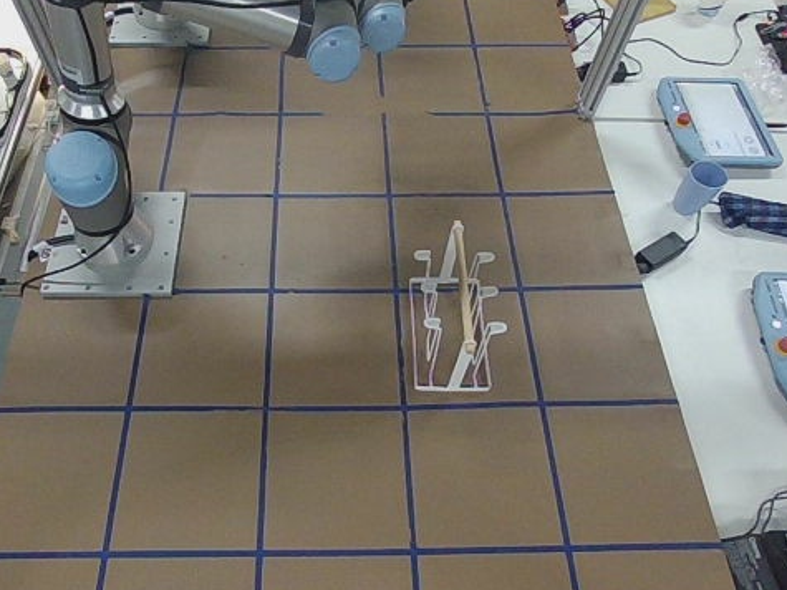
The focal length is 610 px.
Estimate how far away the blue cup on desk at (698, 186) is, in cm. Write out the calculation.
Edge pixels: (676, 209), (720, 164)
True span: about 13.0 cm
Apparent span = sqrt((720 - 676)^2 + (209 - 164)^2) = 63 px
Depth = focal length * true span / apparent span = 610 * 13.0 / 63 = 125.9 cm
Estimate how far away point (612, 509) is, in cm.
97.4
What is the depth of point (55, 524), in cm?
96.7
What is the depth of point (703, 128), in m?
1.46
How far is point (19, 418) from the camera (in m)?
1.06
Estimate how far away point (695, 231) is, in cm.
134.4
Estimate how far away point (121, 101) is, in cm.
108.4
